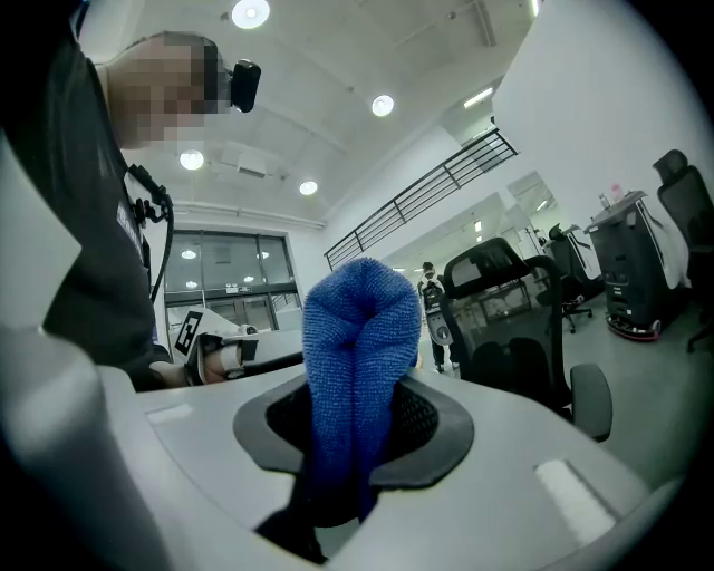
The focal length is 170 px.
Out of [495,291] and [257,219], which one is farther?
[257,219]

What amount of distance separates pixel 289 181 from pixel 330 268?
3241 millimetres

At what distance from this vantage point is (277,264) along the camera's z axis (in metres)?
5.04

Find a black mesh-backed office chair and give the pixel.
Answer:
[508,325]

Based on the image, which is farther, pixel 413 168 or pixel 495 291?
pixel 413 168

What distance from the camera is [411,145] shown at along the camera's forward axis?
3839 mm

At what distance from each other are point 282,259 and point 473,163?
5.91 meters

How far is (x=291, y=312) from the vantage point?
4800 mm

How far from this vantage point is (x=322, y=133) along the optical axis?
373.3 cm

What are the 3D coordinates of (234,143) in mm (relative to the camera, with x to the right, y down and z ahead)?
(-2703, -3000, 2641)

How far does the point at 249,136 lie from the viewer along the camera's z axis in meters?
3.02

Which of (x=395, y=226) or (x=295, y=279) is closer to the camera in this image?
(x=395, y=226)

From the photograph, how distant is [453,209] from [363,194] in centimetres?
278.7

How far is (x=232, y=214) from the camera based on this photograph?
400.8cm

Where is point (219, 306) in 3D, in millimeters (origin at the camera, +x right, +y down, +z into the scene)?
(-3344, 684, 3413)

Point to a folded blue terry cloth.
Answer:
(357, 357)

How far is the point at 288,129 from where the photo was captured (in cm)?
331.9

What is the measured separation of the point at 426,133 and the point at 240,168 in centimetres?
473.2

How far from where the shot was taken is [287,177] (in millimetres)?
4565
